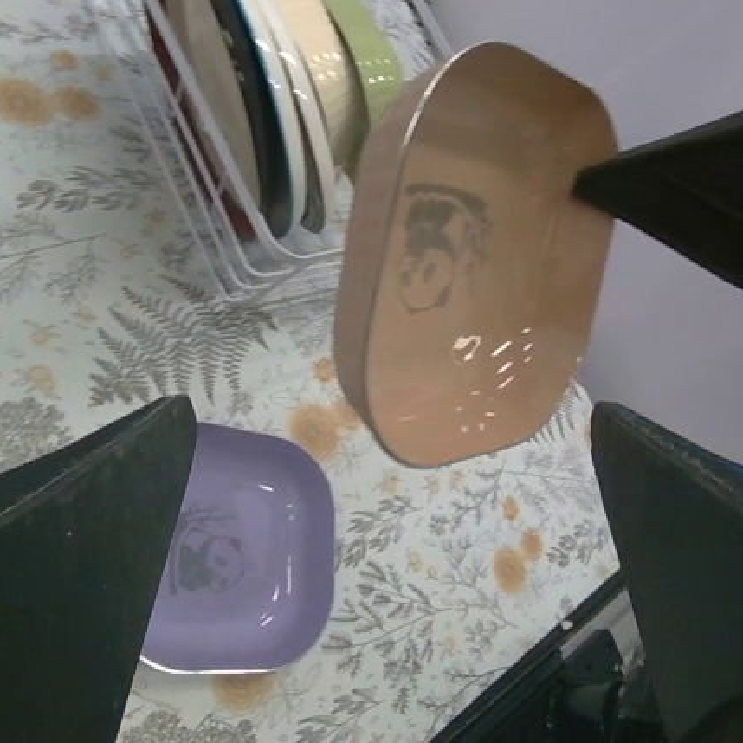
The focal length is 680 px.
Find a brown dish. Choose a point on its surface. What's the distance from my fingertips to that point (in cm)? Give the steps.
Where the fingertips would meet: at (390, 415), depth ≈ 14.9 cm
Brown dish: at (473, 253), depth ≈ 28.1 cm
Ahead = object depth - fingertip depth = 28.1 - 14.9 = 13.2 cm
Right of the fingertips ≈ 3.3 cm
Down from the fingertips ≈ -5.1 cm
Total distance = √(ahead² + right² + down²) = √(13.2² + 3.3² + (-5.1)²) = 14.5 cm
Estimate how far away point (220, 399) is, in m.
0.482
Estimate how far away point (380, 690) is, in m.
0.473
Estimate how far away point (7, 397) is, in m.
0.394
